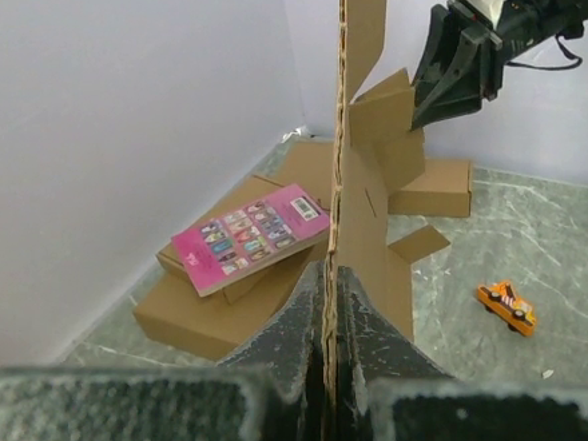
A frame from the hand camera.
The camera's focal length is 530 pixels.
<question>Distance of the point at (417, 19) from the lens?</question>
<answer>around 84.4 centimetres</answer>
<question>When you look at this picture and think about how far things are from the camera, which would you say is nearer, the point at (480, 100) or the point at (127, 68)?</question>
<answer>the point at (480, 100)</answer>
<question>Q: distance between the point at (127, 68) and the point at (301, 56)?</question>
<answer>around 39.3 centimetres</answer>
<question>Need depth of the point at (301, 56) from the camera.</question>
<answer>around 102.2 centimetres</answer>
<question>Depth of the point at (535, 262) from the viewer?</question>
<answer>around 71.3 centimetres</answer>
